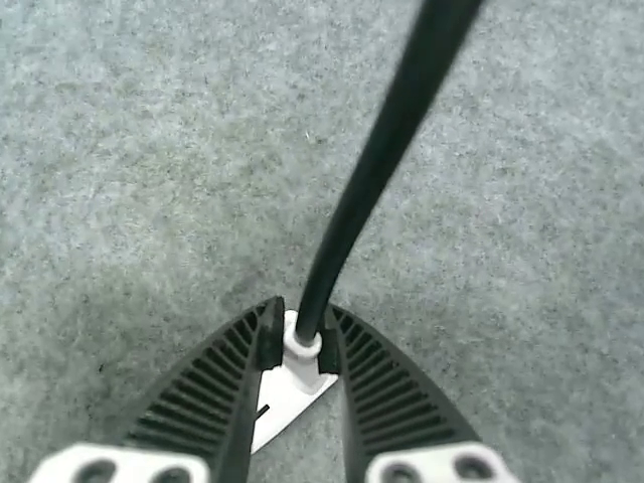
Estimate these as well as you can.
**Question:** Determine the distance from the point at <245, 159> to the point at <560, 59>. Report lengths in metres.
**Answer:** 0.149 metres.

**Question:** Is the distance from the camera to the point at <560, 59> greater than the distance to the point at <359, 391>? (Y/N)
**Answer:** Y.

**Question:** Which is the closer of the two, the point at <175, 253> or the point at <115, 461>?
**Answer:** The point at <115, 461>.

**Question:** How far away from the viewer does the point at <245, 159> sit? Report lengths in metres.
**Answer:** 0.200 metres.

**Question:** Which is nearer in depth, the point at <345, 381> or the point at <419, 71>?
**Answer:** The point at <419, 71>.

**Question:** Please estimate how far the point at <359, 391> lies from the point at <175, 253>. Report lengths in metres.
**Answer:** 0.121 metres.

